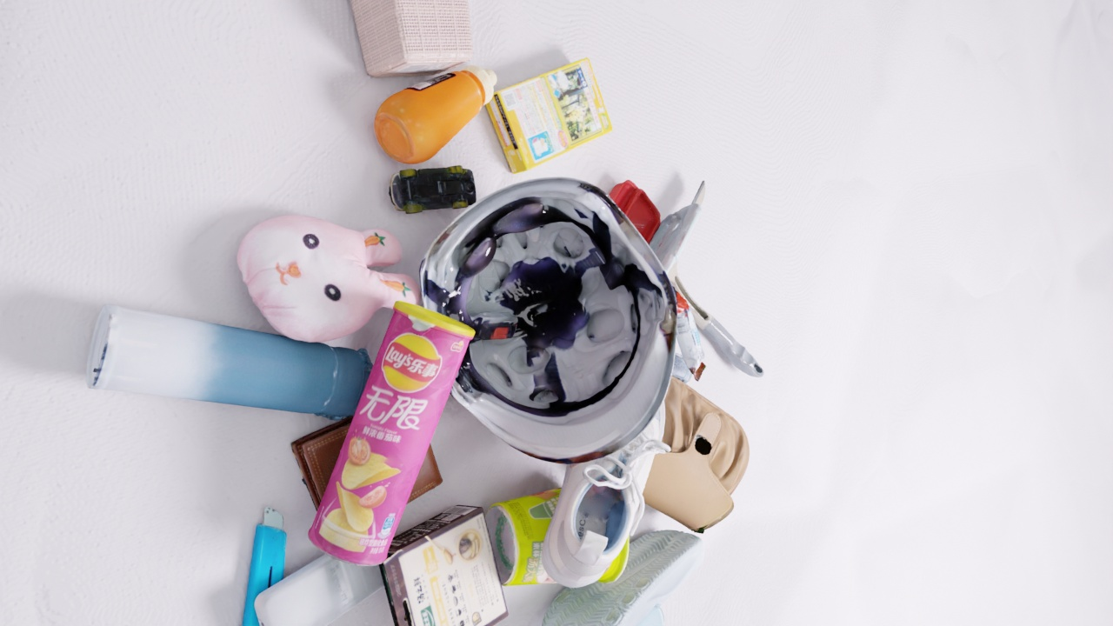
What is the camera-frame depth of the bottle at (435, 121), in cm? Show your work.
Opposite edges: (392, 159), (488, 69)
True size across the view ≈ 12.7 cm
Size in pixels = √((488 − 392)² + (159 − 69)²) = 132 px
Focal length ≈ 800 px
Depth = focal length × true size ÷ size in pixels = 800 × 12.7 ÷ 132 = 77.0 cm
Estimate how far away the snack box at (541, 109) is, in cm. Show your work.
Opposite edges: (497, 137), (603, 97)
True size across the view ≈ 12.3 cm
Size in pixels = √((603 − 497)² + (137 − 97)²) = 113 px
Depth = focal length × true size ÷ size in pixels = 800 × 12.3 ÷ 113 = 87.1 cm
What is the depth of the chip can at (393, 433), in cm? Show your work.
Opposite edges: (436, 312), (341, 560)
True size across the view ≈ 22.3 cm
Size in pixels = √((436 − 341)² + (560 − 312)²) = 266 px
Depth = focal length × true size ÷ size in pixels = 800 × 22.3 ÷ 266 = 67.1 cm
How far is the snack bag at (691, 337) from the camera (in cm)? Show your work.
Opposite edges: (683, 294), (681, 380)
True size across the view ≈ 10.1 cm
Size in pixels = √((683 − 681)² + (380 − 294)²) = 86 px
Depth = focal length × true size ÷ size in pixels = 800 × 10.1 ÷ 86 = 94.0 cm
